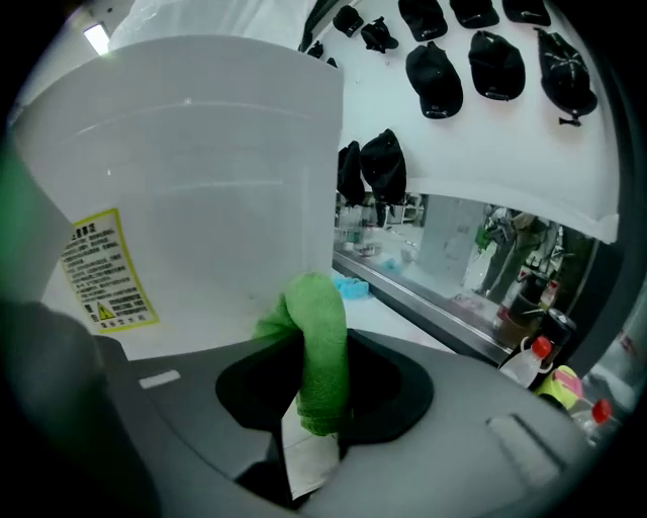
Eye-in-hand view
hey which is further back, the spot at (395, 163) or the spot at (370, 237)
a: the spot at (370, 237) b: the spot at (395, 163)
a
hey which is further back, the spot at (391, 204) or the spot at (452, 332)
a: the spot at (391, 204) b: the spot at (452, 332)
a
The spot at (265, 256) — depth?
a: 3 centimetres b: 2 centimetres c: 9 centimetres d: 5 centimetres
c
Measure the straight-line distance from the spot at (308, 288) to the spot at (265, 256).
a: 4 centimetres b: 2 centimetres
a
Give me the depth of the spot at (289, 301).
a: 7 centimetres b: 25 centimetres c: 10 centimetres d: 16 centimetres
c
Estimate depth: the spot at (308, 288).
a: 1 centimetre b: 3 centimetres c: 5 centimetres d: 10 centimetres
d
distance the spot at (452, 332) and the spot at (370, 237)
a: 61 centimetres b: 38 centimetres
a
